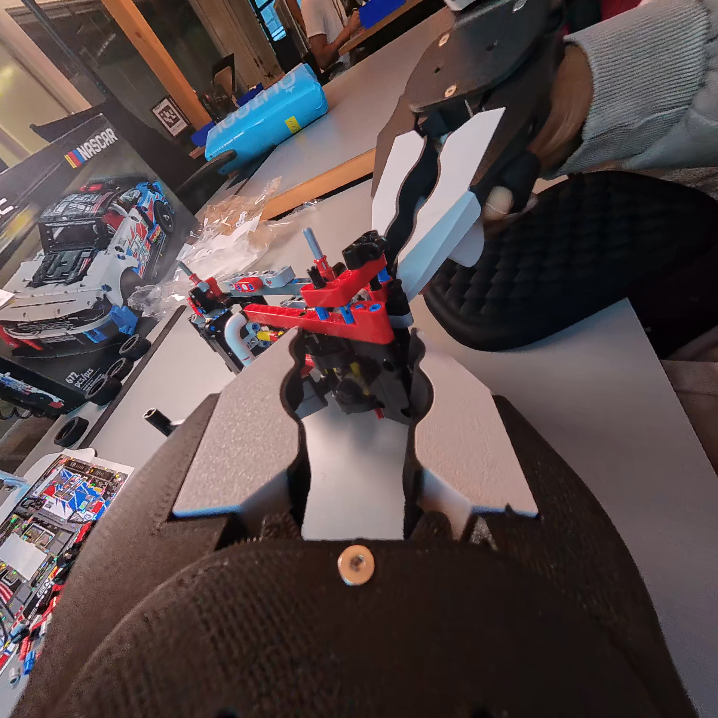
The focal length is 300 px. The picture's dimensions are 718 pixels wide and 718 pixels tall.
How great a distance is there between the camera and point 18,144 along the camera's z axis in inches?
122.62

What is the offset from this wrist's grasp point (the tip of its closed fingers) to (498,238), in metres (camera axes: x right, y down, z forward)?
(0.116, -0.086, 0.099)

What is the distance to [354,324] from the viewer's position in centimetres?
13.0

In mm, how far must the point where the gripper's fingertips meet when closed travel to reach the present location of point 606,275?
163

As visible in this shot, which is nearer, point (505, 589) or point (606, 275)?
point (505, 589)

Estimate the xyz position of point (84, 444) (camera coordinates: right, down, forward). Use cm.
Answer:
(-37.0, 11.5, 40.6)

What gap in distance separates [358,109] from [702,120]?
718mm

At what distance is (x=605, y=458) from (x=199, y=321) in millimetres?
251

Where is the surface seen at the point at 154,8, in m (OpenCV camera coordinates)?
(-2.981, -5.109, 4.395)

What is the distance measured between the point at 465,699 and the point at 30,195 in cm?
67.0

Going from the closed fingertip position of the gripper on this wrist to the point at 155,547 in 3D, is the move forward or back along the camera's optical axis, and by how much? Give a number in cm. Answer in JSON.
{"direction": "back", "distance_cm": 9.7}

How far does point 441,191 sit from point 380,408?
11.7 centimetres

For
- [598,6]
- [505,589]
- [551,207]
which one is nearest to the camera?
[505,589]

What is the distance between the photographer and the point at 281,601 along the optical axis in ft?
0.15

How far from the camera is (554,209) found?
0.790 feet

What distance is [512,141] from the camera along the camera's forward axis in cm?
13.2

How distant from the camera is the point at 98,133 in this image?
1.584ft

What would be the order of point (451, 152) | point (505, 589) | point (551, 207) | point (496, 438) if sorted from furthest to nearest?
1. point (551, 207)
2. point (451, 152)
3. point (496, 438)
4. point (505, 589)

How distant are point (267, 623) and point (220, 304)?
196 millimetres

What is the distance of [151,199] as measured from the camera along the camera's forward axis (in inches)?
21.53

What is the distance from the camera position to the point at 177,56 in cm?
457.5

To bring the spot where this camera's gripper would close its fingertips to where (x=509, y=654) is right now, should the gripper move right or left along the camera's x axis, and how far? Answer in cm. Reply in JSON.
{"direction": "right", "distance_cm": 2.1}

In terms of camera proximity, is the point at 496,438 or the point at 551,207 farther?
the point at 551,207

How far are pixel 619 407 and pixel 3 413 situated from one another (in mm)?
2584

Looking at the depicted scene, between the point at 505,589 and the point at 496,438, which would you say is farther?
the point at 496,438

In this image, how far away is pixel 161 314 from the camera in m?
0.51

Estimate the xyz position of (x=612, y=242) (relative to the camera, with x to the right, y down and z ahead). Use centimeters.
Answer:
(16.7, -7.6, 19.8)
